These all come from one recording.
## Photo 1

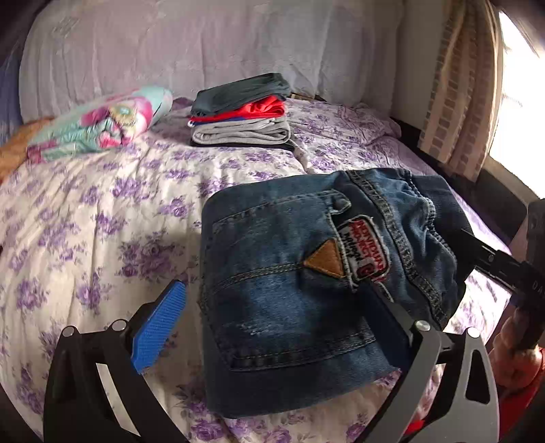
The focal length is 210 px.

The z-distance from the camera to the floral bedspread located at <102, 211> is 21.8 cm.
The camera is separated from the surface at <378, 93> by 76.1 cm.
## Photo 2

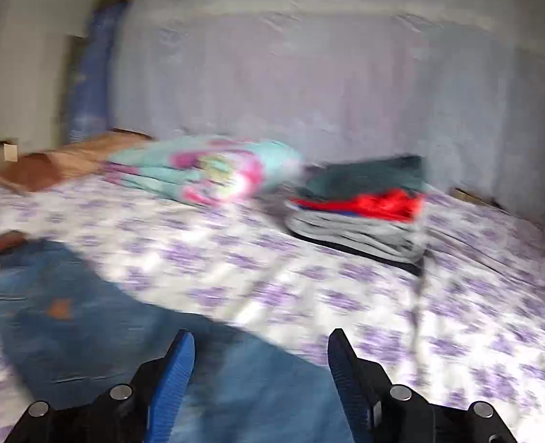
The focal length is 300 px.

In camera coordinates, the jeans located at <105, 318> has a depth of 21.9 cm.
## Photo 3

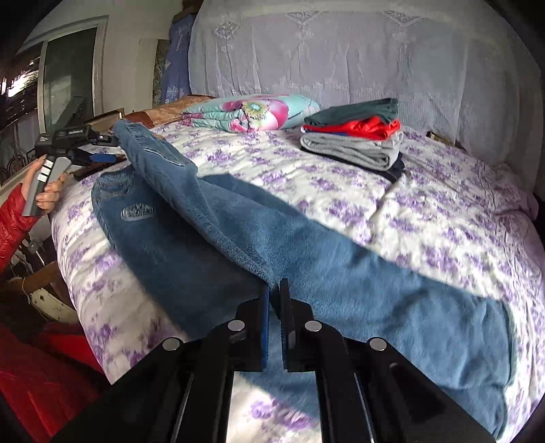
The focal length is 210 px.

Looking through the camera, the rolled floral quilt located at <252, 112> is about 54.8 cm away.
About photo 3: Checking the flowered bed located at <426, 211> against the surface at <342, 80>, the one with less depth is the flowered bed located at <426, 211>.
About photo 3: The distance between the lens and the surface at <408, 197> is 34.9 cm.
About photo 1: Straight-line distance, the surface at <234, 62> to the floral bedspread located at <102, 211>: 72.3 cm.
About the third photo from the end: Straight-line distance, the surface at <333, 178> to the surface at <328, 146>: 51.2 cm.
